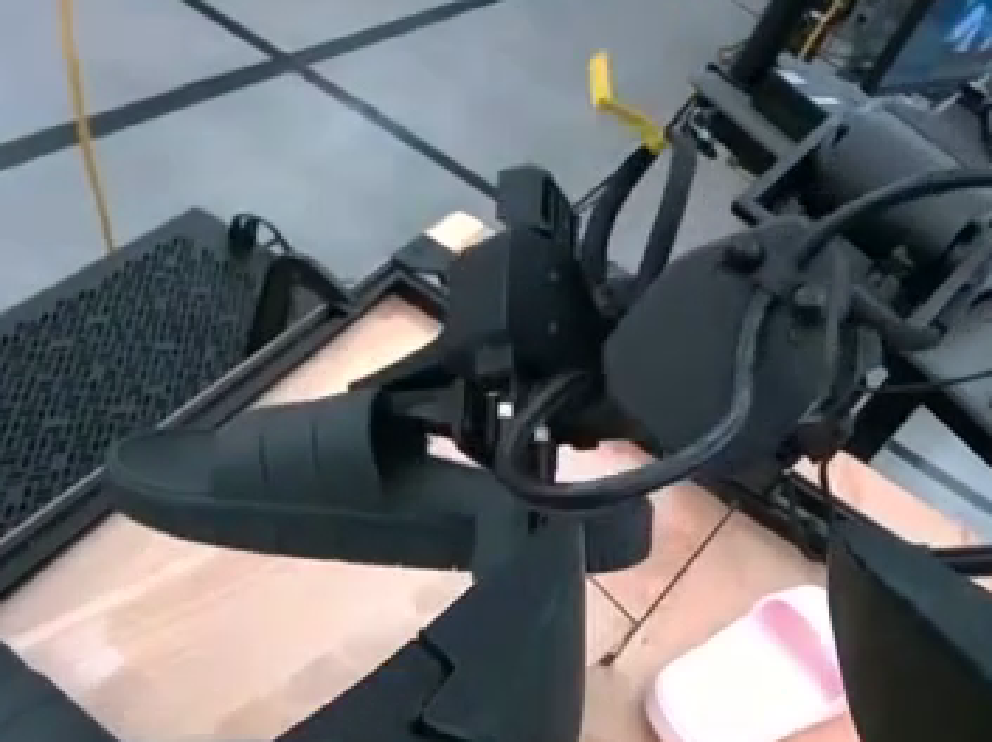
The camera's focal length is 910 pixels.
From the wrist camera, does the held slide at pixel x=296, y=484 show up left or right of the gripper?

Left.

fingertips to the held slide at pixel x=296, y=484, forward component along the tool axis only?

23.8 centimeters.

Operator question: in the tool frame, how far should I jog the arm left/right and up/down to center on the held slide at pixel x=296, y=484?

Left 14.5 centimeters and down 10.6 centimeters.

